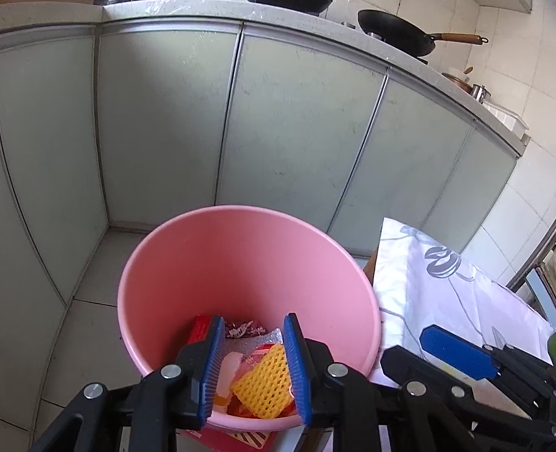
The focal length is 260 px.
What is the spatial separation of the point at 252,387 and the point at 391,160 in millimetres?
762

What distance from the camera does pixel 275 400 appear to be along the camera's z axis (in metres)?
0.202

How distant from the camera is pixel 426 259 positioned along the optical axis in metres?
0.316

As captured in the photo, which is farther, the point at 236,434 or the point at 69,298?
the point at 69,298

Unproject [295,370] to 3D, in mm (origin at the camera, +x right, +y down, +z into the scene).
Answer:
(7, 50, 82)

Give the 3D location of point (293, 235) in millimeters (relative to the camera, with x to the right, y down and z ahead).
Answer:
(18, 10, 294)

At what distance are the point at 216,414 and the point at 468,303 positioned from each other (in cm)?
33.8

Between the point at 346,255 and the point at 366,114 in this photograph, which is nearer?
the point at 346,255

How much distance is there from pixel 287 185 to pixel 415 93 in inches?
19.46

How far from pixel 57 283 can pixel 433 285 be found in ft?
2.527

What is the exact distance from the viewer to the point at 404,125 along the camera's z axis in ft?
2.260

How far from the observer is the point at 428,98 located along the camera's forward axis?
0.631 metres

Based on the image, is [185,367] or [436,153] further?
[436,153]

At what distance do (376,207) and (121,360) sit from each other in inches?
36.10

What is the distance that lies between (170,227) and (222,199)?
22.65 inches

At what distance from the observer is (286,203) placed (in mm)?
837

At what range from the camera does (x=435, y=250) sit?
1.076 feet

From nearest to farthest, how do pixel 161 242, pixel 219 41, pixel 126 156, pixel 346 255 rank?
pixel 161 242
pixel 346 255
pixel 219 41
pixel 126 156

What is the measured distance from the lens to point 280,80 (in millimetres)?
596

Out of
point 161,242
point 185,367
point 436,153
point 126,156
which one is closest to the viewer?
point 185,367

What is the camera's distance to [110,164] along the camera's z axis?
0.664 meters

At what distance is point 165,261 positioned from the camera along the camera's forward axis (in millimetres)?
237

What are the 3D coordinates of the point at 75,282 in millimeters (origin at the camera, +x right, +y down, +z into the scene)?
(-576, 144, 571)
